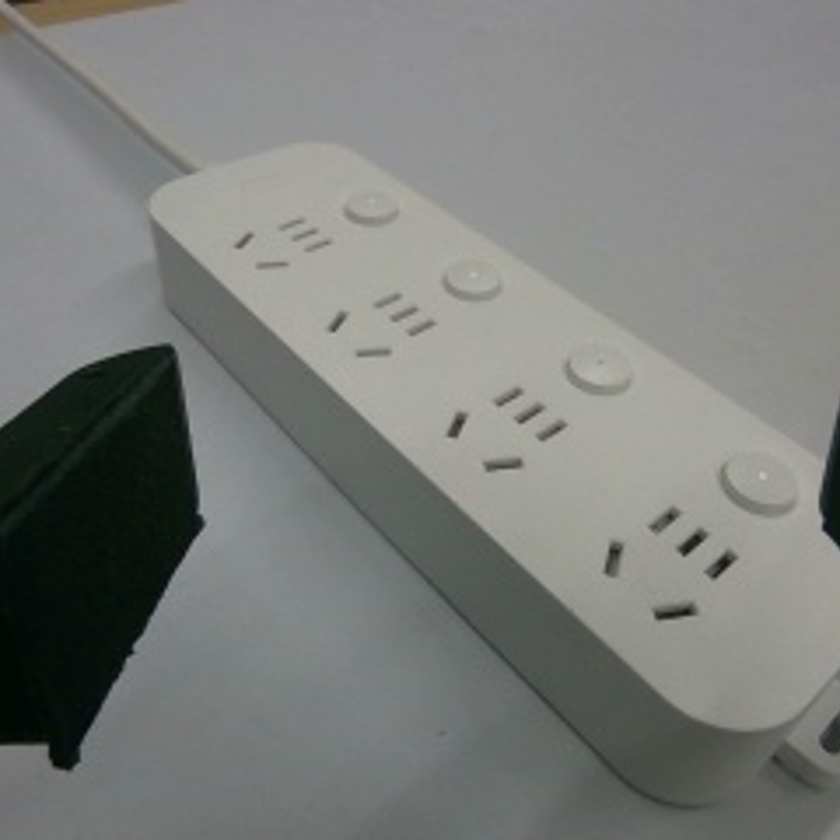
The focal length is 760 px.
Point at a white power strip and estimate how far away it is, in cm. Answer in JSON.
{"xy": [582, 491], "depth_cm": 14.9}
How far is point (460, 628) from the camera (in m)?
0.160
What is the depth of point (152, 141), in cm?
26.8
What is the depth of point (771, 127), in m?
0.356
